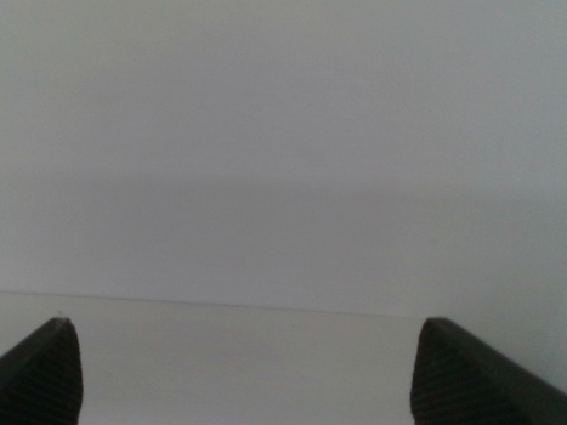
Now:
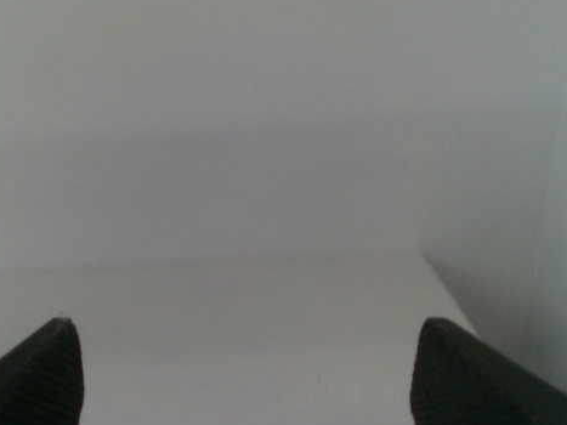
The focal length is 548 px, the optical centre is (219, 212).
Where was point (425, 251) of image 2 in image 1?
hidden
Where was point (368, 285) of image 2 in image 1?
[386, 368]
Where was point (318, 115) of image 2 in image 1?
[355, 198]
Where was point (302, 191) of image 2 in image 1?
[331, 264]
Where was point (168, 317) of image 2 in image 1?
[192, 383]
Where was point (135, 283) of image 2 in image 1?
[163, 340]
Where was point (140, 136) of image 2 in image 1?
[181, 199]
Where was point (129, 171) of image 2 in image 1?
[167, 230]
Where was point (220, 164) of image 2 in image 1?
[255, 232]
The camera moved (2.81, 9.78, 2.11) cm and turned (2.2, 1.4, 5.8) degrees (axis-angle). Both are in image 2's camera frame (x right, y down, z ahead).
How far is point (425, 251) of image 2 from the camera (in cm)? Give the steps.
In image 1: hidden, so can't triangulate
Depth by eye ≈ 66.2 cm
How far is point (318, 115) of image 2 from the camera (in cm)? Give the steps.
In image 1: (355, 198)
Lens distortion: small
Corrected for the turn = (355, 198) rotated by (-2.2, -1.4, -5.8) degrees = (340, 206)
Shift in y = 206 − 115 = 91 px
Pixels from centre = 206 − 212 = -6 px
Depth = (focal length × move down − pixels from centre × move ahead) ÷ shift = (548 × 9.78 − (-6) × 2.11) ÷ 91 = (5359.44 − (-12.66)) ÷ 91 = 5372.1 ÷ 91 = 59.0 cm
